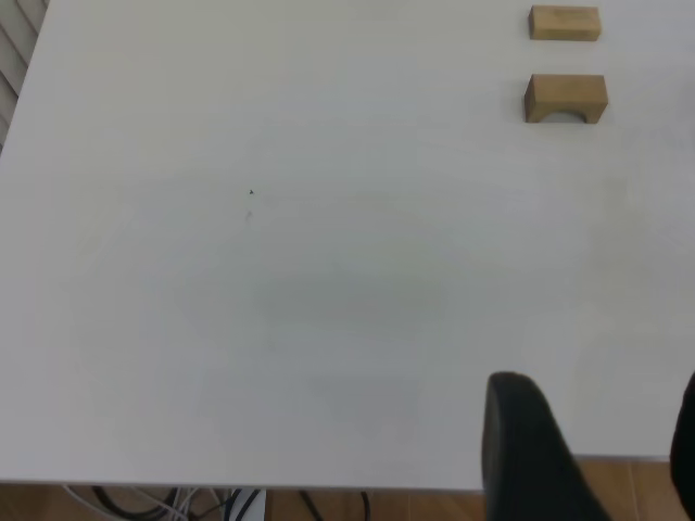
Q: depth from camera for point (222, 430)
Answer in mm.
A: 475
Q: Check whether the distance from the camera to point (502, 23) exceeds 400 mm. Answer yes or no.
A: yes
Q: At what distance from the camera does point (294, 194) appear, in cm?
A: 56.5
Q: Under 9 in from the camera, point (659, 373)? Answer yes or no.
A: no
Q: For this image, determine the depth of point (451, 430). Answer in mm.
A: 472
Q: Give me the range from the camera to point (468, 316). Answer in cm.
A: 51.1
